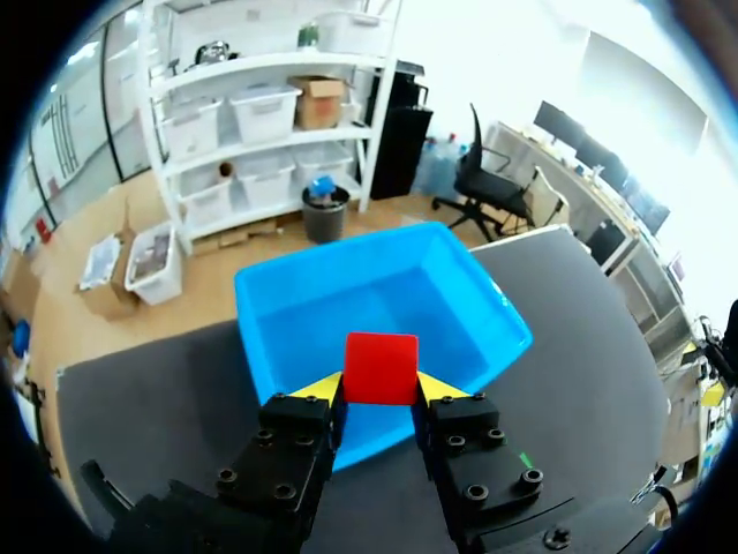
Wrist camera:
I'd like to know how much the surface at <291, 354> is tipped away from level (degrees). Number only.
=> 4
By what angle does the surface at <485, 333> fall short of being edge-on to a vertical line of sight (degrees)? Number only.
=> 2
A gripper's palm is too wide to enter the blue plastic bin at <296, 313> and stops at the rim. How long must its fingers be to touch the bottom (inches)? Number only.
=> 2.7
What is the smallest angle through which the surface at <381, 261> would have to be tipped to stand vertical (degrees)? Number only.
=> 4
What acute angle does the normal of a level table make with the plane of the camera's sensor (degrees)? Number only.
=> 50
